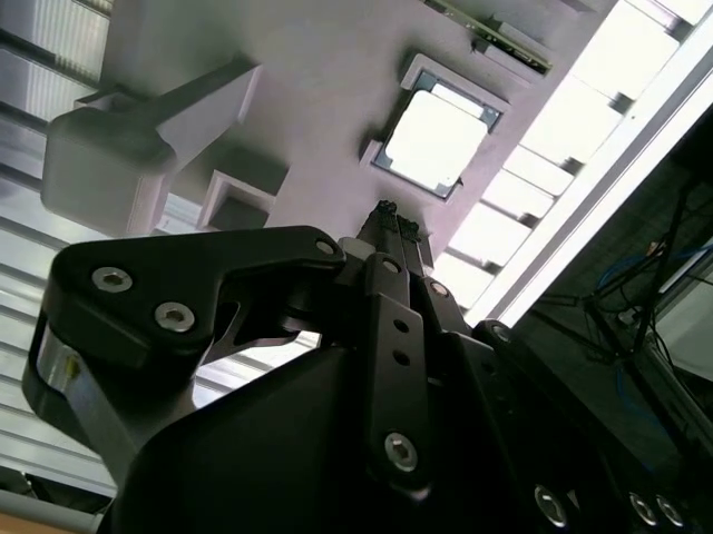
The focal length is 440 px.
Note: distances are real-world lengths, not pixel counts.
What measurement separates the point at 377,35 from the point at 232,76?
2.97 inches

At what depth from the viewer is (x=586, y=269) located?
4.102 feet

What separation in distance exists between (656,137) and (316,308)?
23.8 centimetres

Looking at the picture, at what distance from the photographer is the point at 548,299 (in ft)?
4.247

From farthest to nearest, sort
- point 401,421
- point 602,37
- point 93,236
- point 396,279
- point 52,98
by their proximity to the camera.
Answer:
point 93,236, point 52,98, point 602,37, point 396,279, point 401,421

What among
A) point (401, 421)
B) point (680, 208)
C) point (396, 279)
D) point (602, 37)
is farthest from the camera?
point (680, 208)

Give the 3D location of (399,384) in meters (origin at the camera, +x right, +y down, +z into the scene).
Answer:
(0.008, 0.021, 0.076)

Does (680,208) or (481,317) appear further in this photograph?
(680,208)

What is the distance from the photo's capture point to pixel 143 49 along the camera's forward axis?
226mm

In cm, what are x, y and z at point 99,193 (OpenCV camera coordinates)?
(-6.7, -1.9, 11.6)

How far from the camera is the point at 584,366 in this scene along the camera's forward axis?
143.6 cm

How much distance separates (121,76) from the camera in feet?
0.767

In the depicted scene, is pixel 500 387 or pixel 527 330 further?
pixel 527 330

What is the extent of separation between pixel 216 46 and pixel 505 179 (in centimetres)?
17.5

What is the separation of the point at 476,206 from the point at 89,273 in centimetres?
23.4

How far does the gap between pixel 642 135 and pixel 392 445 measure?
25.8 centimetres

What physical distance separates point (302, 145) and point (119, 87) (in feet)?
0.336

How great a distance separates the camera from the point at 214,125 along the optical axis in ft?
0.633

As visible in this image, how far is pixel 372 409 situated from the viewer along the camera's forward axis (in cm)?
6.8

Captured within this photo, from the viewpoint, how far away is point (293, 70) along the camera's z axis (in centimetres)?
22.9

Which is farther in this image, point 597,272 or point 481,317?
point 597,272

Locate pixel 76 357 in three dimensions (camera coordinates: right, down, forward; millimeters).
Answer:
(-46, 15, 72)

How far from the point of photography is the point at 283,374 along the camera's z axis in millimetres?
77
